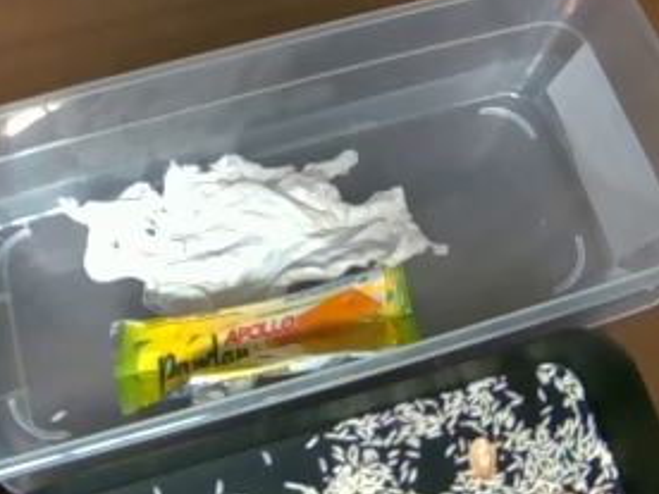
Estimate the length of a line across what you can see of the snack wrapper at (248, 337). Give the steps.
Real size ~ 13.4 cm
Opposite edges: (114, 369), (409, 299)
Size in pixels = sqrt((409 - 114)**2 + (369 - 299)**2) = 303 px
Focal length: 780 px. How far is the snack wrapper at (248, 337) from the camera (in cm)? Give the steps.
Distance = focal length * real size / size in pixels = 780 * 13.4 / 303 = 34.5 cm
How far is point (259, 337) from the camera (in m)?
0.343
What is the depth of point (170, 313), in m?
0.358
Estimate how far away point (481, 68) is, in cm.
37.5
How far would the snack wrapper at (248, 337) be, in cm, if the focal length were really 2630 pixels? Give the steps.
Distance = focal length * real size / size in pixels = 2630 * 13.4 / 303 = 116.3 cm
